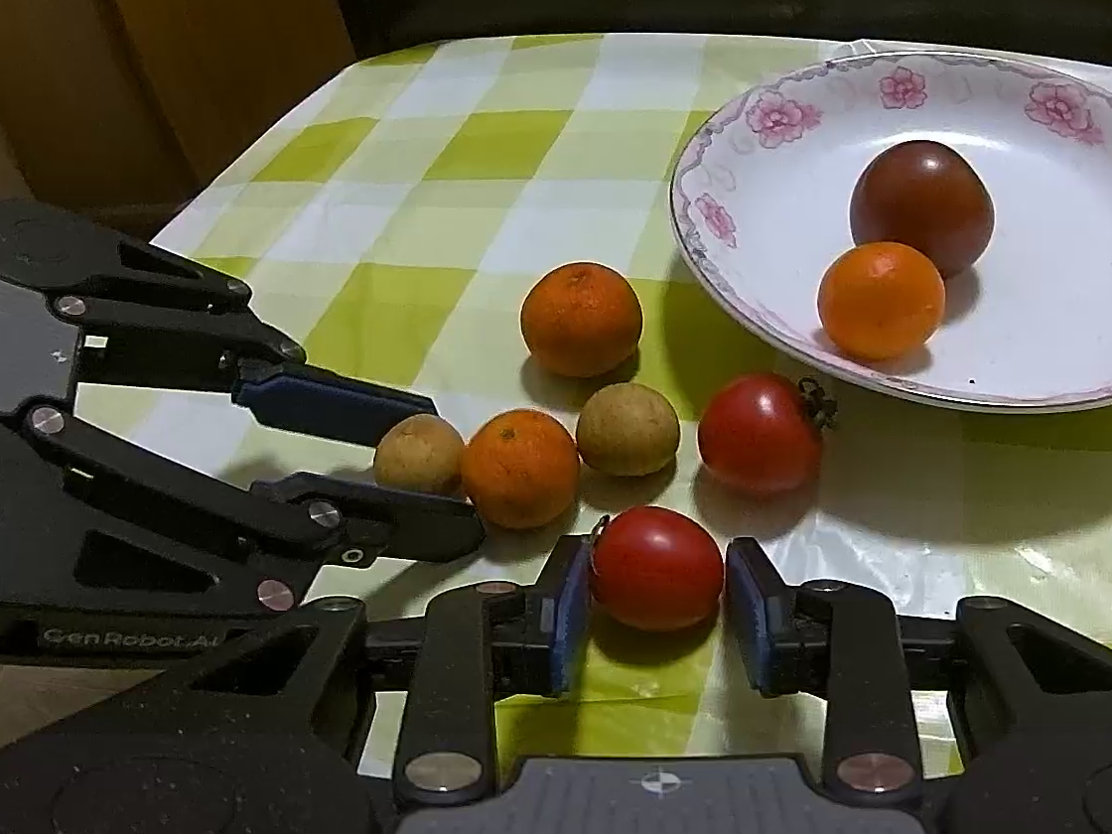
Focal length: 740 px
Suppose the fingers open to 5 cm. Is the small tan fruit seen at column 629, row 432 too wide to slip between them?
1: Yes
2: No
2
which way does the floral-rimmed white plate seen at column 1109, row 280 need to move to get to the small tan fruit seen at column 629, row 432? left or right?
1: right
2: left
2
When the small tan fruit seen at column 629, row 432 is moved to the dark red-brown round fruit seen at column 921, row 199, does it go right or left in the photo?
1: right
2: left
1
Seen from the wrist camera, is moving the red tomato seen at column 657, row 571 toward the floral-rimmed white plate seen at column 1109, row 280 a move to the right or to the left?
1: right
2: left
1
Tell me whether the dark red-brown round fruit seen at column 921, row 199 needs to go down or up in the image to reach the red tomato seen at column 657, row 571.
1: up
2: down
2
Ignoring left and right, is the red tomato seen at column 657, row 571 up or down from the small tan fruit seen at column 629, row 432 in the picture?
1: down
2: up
1
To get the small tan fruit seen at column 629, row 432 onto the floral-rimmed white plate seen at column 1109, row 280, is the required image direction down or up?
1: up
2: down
1
